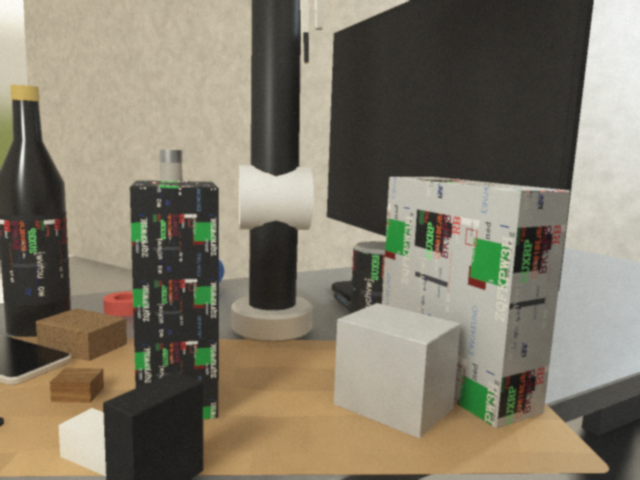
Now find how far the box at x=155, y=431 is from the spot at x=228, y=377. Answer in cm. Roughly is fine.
Looks like 20 cm.
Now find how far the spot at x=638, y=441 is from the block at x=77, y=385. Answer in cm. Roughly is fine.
Looks like 209 cm.
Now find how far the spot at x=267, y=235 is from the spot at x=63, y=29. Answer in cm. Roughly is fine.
Looks like 451 cm.
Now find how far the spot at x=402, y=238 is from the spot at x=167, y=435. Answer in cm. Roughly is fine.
Looks like 32 cm.
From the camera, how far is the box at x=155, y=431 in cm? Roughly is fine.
Close to 34 cm.
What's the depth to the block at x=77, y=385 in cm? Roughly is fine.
Close to 48 cm.
